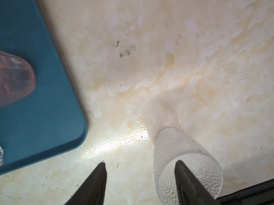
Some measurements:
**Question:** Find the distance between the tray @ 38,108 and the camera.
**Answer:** I'd estimate 7.3 inches.

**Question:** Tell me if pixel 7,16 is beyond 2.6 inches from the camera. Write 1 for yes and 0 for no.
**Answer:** 1

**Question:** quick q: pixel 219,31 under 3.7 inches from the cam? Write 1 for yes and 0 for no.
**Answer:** 0

